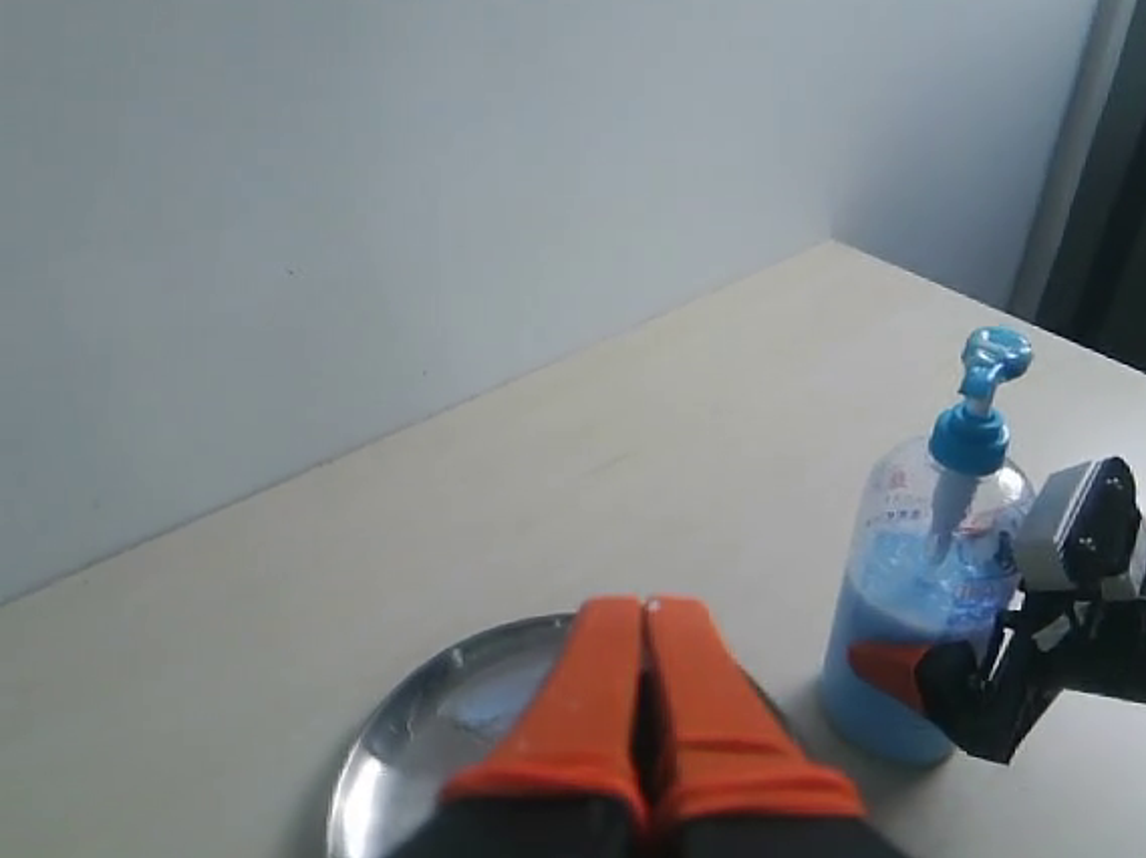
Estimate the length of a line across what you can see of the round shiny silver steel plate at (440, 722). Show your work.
Actual size ≈ 18.0 cm
Edges: (326, 844), (539, 616)
Size in the image = sqrt((539 - 326)^2 + (844 - 616)^2) = 312 px
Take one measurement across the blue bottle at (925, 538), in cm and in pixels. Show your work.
Actual size ≈ 8.2 cm
Edges: (856, 522), (1011, 558)
Size in the image = sqrt((1011 - 856)^2 + (558 - 522)^2) = 159 px
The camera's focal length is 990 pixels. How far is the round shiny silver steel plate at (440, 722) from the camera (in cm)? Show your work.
Distance = focal length * actual size / size in the image = 990 * 18.0 / 312 = 57.1 cm
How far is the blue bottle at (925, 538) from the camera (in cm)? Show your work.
Distance = focal length * actual size / size in the image = 990 * 8.2 / 159 = 51.1 cm
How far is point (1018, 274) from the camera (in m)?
1.57
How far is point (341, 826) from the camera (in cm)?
50.6
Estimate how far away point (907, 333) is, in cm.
96.2
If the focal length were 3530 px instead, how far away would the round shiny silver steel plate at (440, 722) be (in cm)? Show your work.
Distance = focal length * actual size / size in the image = 3530 * 18.0 / 312 = 203.7 cm
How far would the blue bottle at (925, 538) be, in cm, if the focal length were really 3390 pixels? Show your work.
Distance = focal length * actual size / size in the image = 3390 * 8.2 / 159 = 174.8 cm
